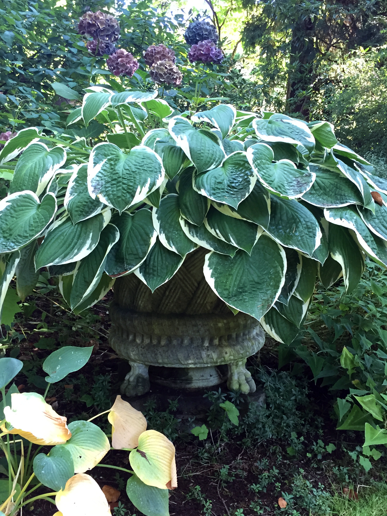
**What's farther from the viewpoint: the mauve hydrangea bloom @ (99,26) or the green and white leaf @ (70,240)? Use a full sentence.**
Between the mauve hydrangea bloom @ (99,26) and the green and white leaf @ (70,240), the object deeper in the scene is the mauve hydrangea bloom.

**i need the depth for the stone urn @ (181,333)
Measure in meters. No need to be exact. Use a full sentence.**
The stone urn @ (181,333) lies at roughly 1.47 meters from the camera.

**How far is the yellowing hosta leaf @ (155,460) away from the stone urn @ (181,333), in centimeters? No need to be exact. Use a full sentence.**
Measured in 3D, the distance from the yellowing hosta leaf @ (155,460) to the stone urn @ (181,333) is 41 centimeters.

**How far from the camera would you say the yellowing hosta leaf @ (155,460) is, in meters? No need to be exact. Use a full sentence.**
The yellowing hosta leaf @ (155,460) appears at a camera distance of 1.16 meters.

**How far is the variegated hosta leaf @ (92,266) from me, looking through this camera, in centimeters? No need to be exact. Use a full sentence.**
The variegated hosta leaf @ (92,266) is at a depth of 120 centimeters.

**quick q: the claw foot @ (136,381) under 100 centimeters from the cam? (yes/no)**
no

